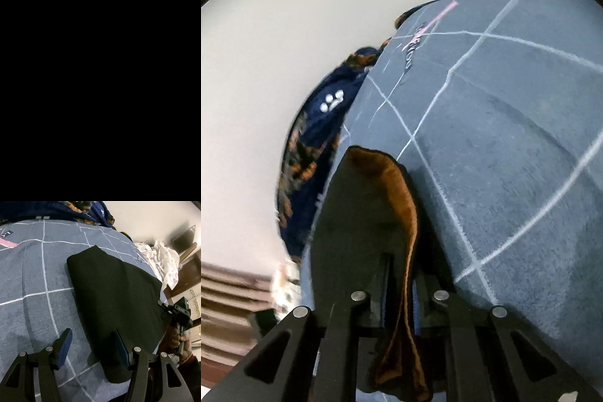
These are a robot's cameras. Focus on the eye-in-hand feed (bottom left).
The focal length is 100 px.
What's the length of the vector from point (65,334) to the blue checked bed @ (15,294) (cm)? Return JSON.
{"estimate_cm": 8.9}
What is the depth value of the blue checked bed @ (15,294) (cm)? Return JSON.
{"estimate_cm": 9.0}
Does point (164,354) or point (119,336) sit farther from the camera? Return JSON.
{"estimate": "point (119,336)"}
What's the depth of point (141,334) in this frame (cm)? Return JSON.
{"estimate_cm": 15.6}
